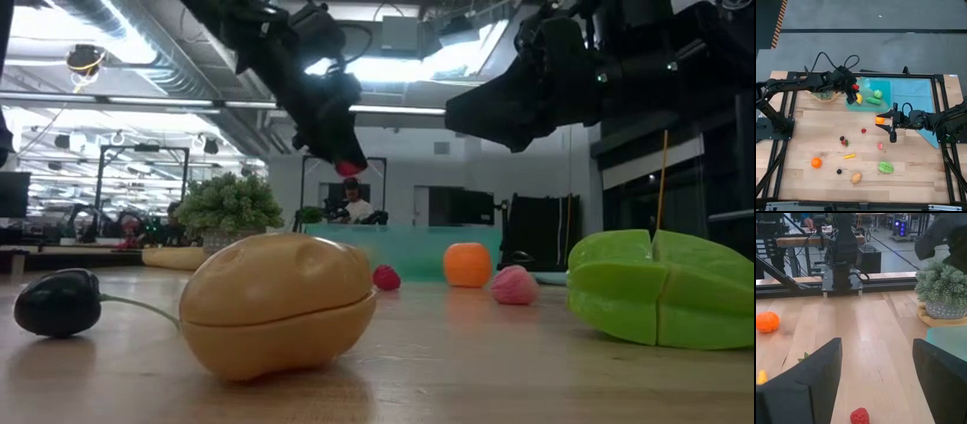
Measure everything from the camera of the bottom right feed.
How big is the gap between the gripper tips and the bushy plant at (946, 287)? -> 327mm.
